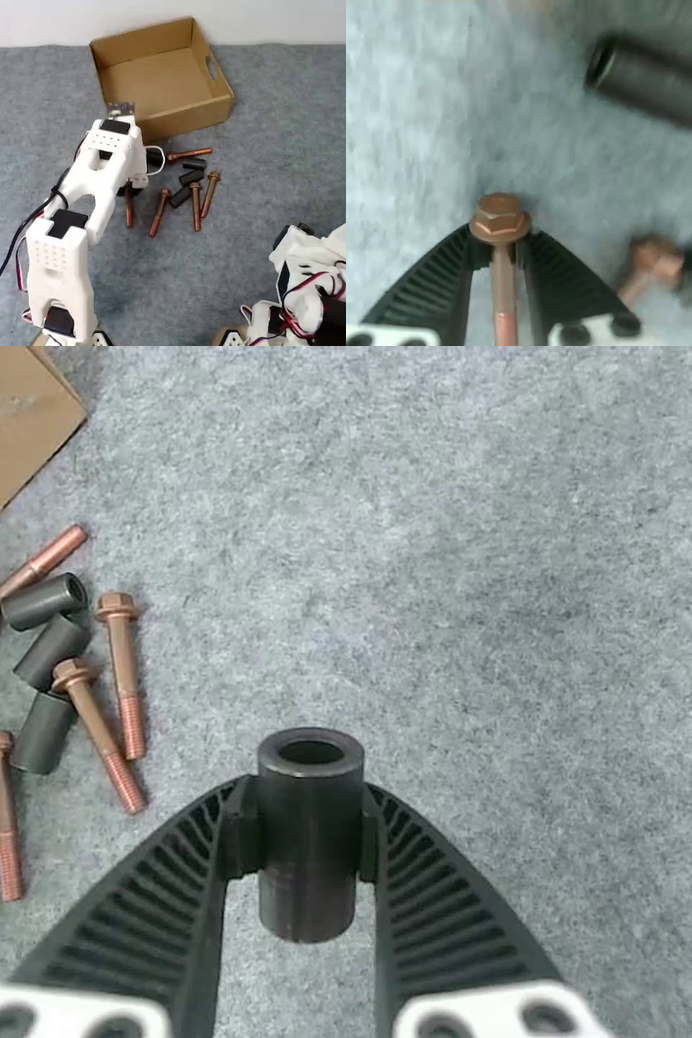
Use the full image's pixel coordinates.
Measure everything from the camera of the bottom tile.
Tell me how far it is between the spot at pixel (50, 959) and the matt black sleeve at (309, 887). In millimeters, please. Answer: That's roughly 53 mm.
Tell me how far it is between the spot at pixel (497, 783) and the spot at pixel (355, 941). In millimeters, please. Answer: That's roughly 84 mm.
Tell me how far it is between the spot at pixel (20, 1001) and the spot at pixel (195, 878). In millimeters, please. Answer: That's roughly 31 mm.
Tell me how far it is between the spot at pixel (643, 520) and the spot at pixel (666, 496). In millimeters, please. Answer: That's roughly 13 mm.
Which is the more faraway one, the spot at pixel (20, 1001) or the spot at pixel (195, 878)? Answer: The spot at pixel (195, 878) is further away.
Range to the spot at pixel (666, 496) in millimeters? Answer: The depth is 269 mm.
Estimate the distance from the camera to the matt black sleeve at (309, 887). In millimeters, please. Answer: It's 125 mm away.
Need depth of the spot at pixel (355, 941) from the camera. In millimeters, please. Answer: Depth: 257 mm.
